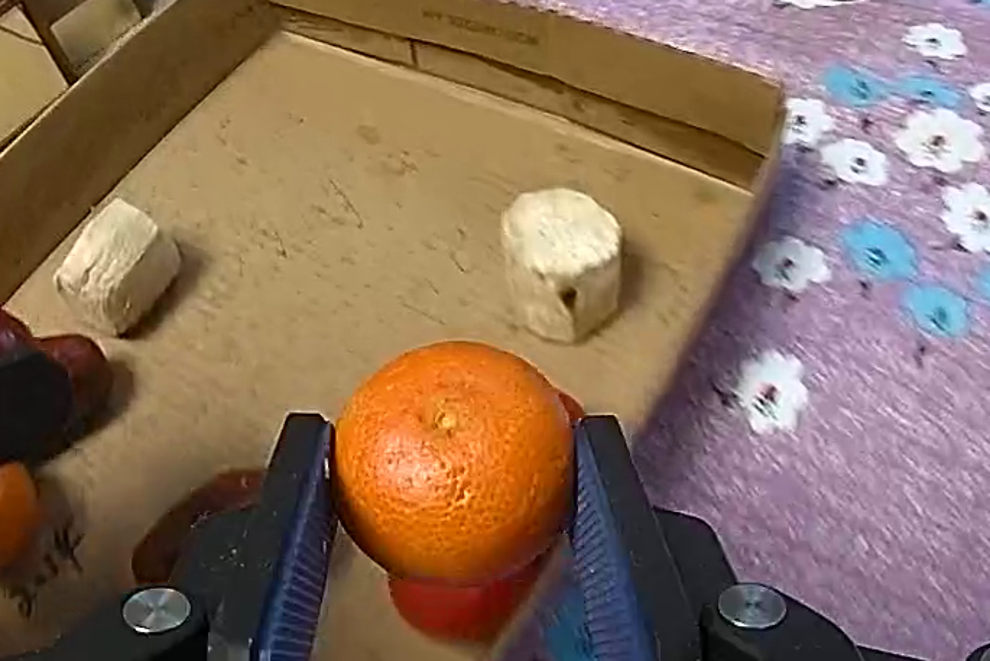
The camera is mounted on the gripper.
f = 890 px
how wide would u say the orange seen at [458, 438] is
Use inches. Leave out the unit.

1.2

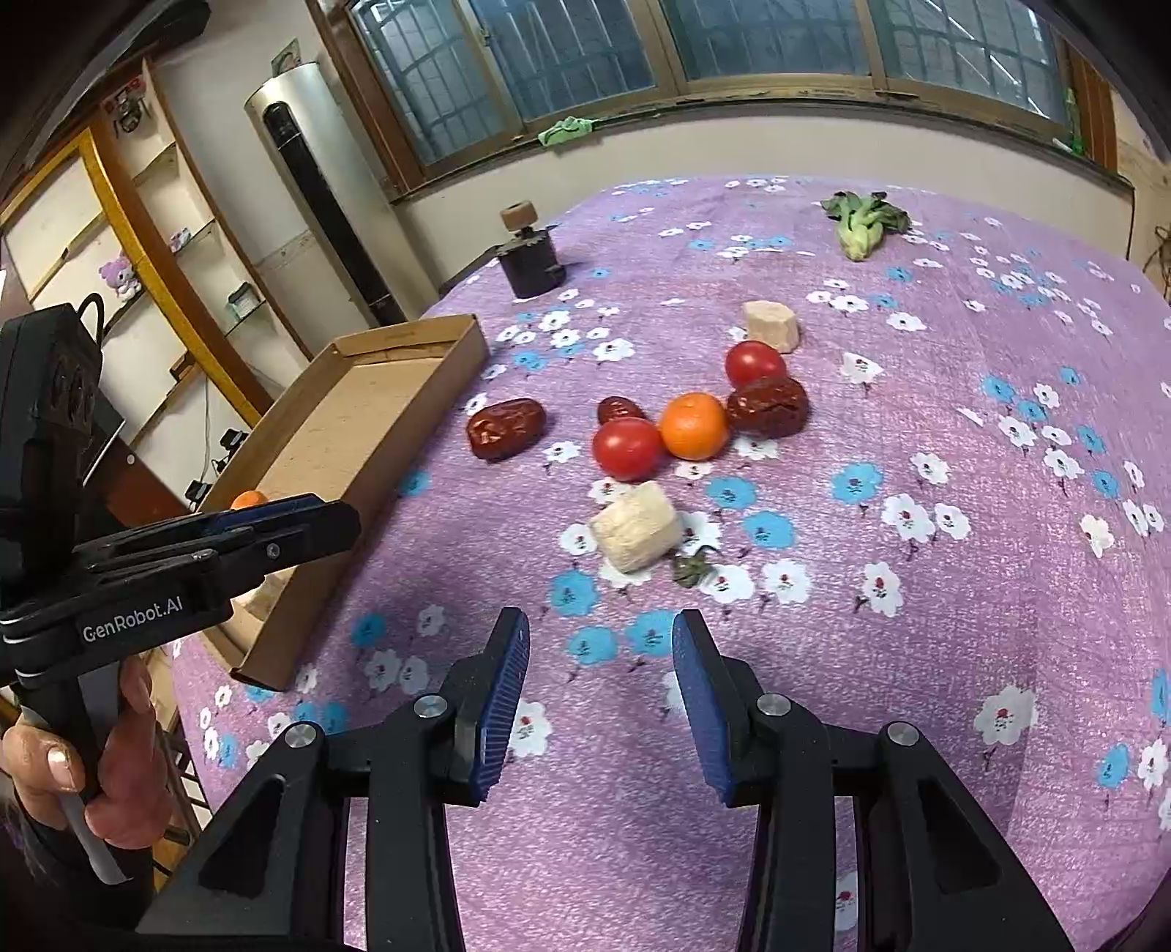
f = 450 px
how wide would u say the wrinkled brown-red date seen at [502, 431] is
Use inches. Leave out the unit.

1.2

